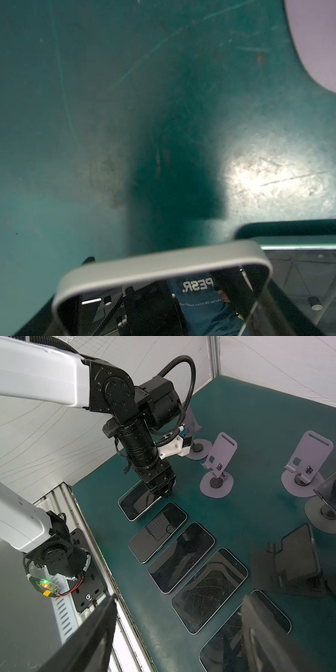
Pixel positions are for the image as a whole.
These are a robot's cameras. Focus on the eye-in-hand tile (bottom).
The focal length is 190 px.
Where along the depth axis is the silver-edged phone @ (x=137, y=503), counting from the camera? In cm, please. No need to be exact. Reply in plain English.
The camera sees the silver-edged phone @ (x=137, y=503) at a depth of 52cm.
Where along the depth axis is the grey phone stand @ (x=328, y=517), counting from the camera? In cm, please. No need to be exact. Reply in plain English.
The camera sees the grey phone stand @ (x=328, y=517) at a depth of 37cm.
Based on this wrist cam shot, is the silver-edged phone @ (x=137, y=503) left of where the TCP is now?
yes
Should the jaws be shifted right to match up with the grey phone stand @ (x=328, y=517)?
yes
